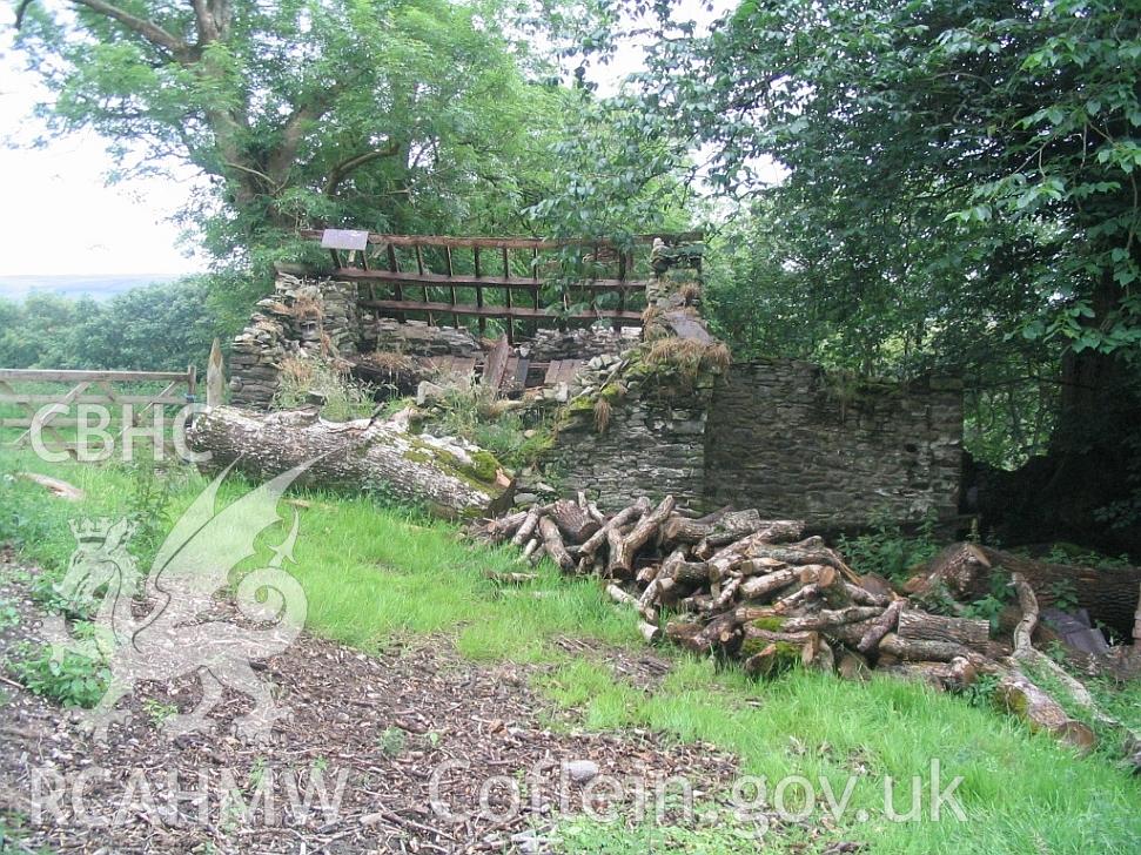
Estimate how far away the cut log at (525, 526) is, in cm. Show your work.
Edge pixels: (537, 507), (514, 545)
Actual span ≈ 39.6 cm
Span in pixels = √((537 − 514)² + (545 − 507)²) = 44 px
Focal length ≈ 840 px
Depth = focal length × actual span / span in pixels = 840 × 39.6 / 44 = 756.0 cm
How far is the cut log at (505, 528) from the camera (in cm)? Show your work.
Edge pixels: (486, 529), (529, 513)
Actual span ≈ 40.7 cm
Span in pixels = √((529 − 486)² + (529 − 513)²) = 46 px
Depth = focal length × actual span / span in pixels = 840 × 40.7 / 46 = 743.2 cm
